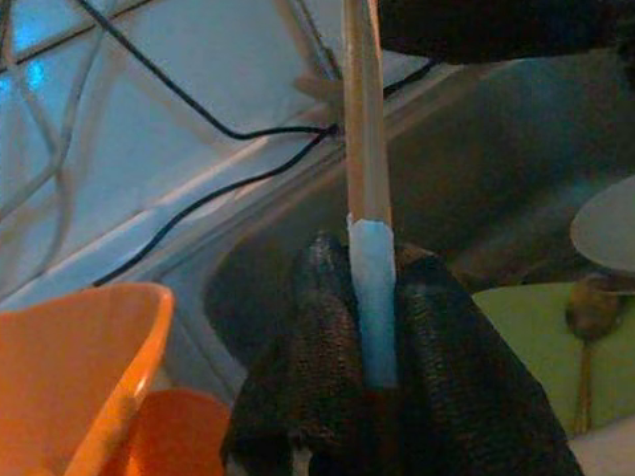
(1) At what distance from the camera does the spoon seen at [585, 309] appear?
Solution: Approx. 41.4 cm.
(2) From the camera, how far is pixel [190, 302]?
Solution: Approx. 38.3 cm.
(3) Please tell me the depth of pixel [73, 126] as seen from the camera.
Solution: Approx. 47.7 cm.
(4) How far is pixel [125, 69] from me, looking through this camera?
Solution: Approx. 49.0 cm.
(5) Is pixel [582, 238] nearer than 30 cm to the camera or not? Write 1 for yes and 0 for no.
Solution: 0
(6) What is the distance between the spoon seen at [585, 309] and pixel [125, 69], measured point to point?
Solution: Approx. 44.7 cm.
